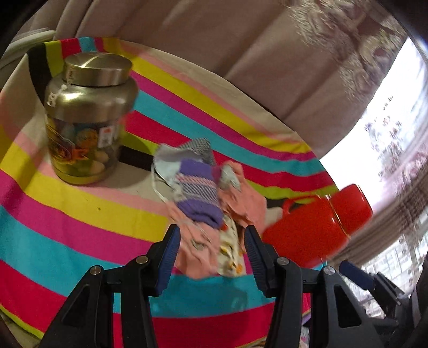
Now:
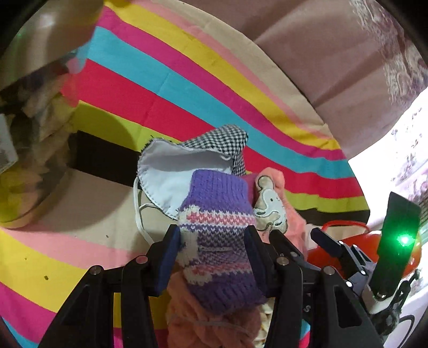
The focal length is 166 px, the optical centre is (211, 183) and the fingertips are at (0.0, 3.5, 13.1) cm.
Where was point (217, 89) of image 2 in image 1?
[200, 116]
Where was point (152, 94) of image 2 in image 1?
[158, 123]
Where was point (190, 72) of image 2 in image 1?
[180, 106]
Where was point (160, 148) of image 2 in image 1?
[164, 148]
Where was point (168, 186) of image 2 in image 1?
[169, 169]
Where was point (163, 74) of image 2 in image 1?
[163, 109]
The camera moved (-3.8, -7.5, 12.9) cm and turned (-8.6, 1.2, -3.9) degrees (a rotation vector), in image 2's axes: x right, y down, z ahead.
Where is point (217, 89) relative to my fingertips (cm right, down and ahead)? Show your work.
Same point in image 1: (200, 116)
Lens distortion: too large to triangulate
Depth: about 28.6 cm
Right of the camera: about 1.1 cm
Down from the camera: about -18.4 cm
Offset = (right, down, depth) - fingertips = (1.1, -18.4, 28.6) - (0.0, 3.5, 13.1) = (1.1, -21.9, 15.5) cm
Between the fingers? no
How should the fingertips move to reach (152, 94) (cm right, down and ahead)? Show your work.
Same point in image 1: (158, 123)
Lens distortion: too large to triangulate
Depth: about 21.0 cm
Right of the camera: about -8.8 cm
Down from the camera: about -13.3 cm
Offset = (right, down, depth) - fingertips = (-8.8, -13.3, 21.0) - (0.0, 3.5, 13.1) = (-8.8, -16.8, 7.9) cm
Between the fingers? no
